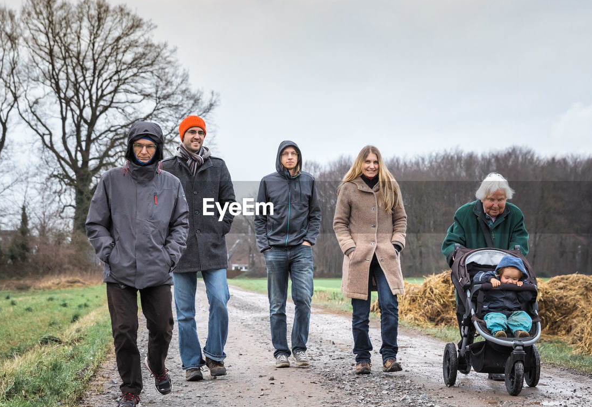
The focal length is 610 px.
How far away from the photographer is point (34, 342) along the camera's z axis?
9.89 m

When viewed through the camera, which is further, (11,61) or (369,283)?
(11,61)

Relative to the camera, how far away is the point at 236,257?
51.8 m

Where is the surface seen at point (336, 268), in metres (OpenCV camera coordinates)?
(2.98, 4.87, 45.88)

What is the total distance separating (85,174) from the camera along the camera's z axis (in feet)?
109

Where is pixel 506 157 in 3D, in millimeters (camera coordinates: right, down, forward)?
(16443, -3579, 48181)

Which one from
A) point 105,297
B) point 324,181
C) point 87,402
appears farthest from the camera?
point 324,181

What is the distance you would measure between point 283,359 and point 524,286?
8.67 feet

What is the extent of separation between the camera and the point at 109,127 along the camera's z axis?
112 ft

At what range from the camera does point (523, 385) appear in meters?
5.44

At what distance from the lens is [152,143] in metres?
4.92

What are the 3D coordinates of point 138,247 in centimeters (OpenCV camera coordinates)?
(-121, 34, 472)

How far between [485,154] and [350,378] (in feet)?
146

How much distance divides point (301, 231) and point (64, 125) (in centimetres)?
3106

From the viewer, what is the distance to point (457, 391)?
520cm

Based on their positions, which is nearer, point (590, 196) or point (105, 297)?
point (105, 297)

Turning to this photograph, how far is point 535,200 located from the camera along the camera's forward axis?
4574cm

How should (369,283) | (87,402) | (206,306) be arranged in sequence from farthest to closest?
(206,306)
(369,283)
(87,402)

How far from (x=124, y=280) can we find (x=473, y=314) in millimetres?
2888

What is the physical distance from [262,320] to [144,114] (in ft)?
79.4

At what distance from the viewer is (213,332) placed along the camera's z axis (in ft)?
20.0

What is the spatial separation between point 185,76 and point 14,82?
9.67 m
